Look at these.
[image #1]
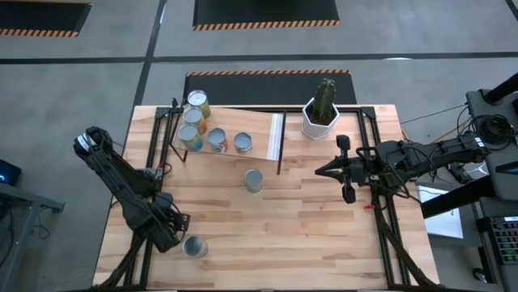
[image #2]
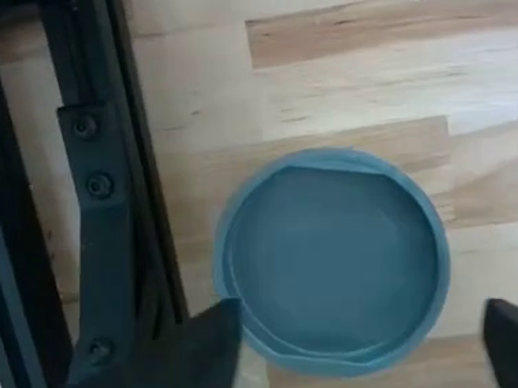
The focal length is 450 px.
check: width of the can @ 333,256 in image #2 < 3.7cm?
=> No.
